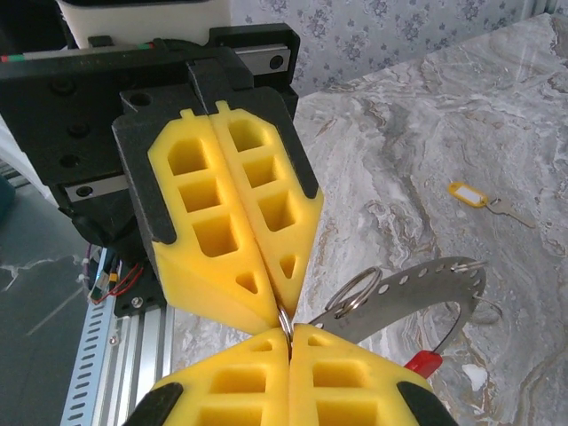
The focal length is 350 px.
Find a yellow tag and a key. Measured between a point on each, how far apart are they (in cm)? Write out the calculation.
Yellow tag: at (462, 191), depth ≈ 42.0 cm
Key: at (500, 206), depth ≈ 39.5 cm
Difference in the image plane ≈ 3.6 cm
Depth difference = 42.0 − 39.5 = 2.5 cm
Straight-line distance = √(difference in the image plane² + depth difference²) = √(3.6² + 2.5²) = 4.4 cm
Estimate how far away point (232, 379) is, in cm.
7.2
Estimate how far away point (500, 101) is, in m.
0.50
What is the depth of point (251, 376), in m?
0.07
